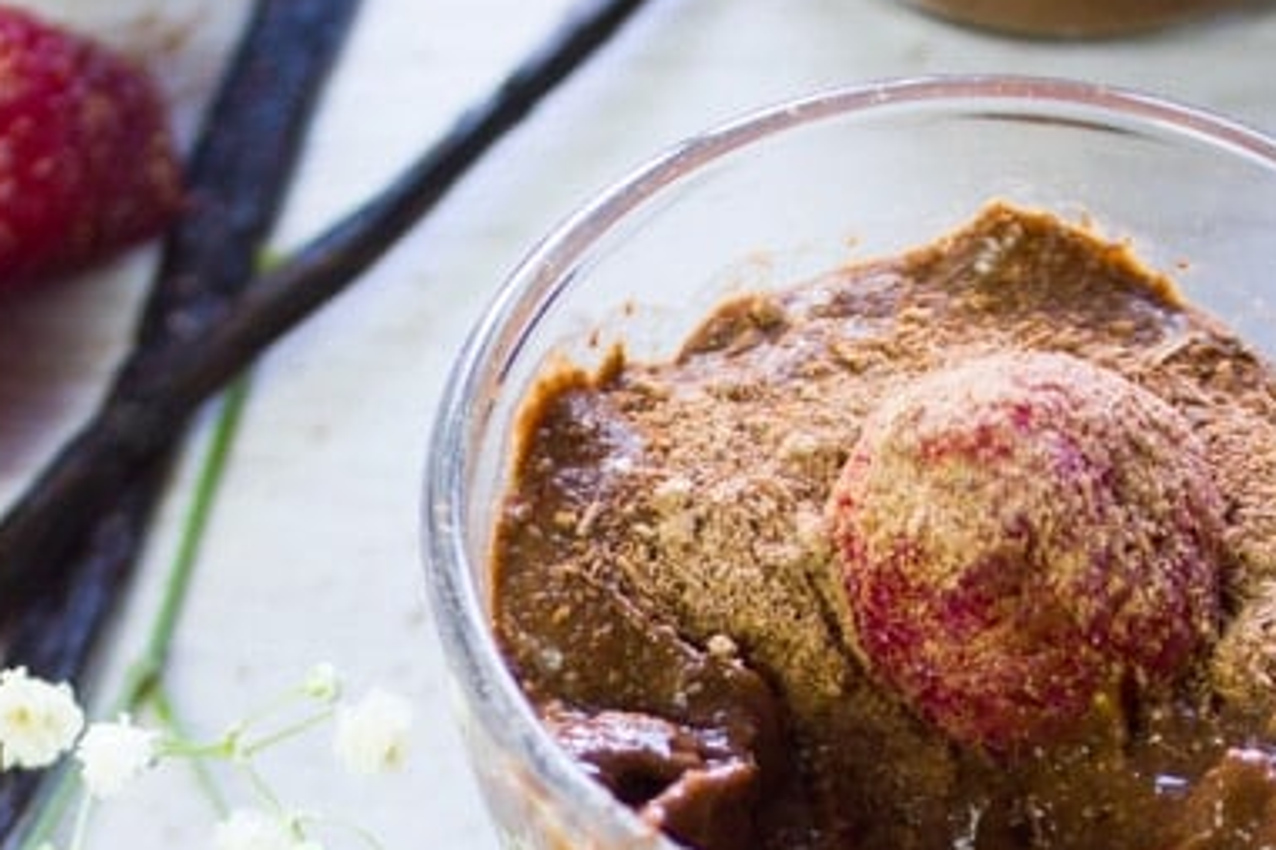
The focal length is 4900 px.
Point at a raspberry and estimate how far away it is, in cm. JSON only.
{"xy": [1023, 543], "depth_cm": 28.6}
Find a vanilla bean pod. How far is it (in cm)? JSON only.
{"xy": [108, 550], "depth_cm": 35.7}
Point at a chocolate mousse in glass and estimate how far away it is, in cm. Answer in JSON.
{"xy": [989, 640], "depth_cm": 28.9}
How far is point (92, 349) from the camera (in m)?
0.37
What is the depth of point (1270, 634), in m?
0.30
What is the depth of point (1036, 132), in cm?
32.1
